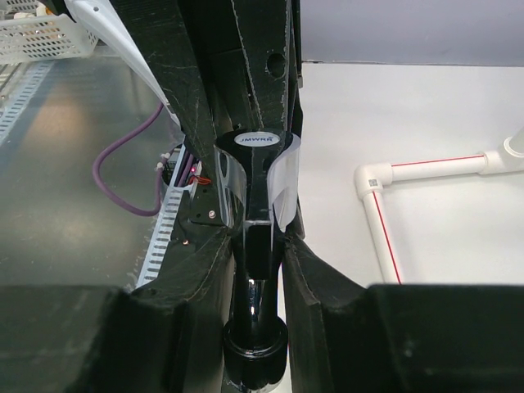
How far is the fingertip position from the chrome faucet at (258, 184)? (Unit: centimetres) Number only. 4.8
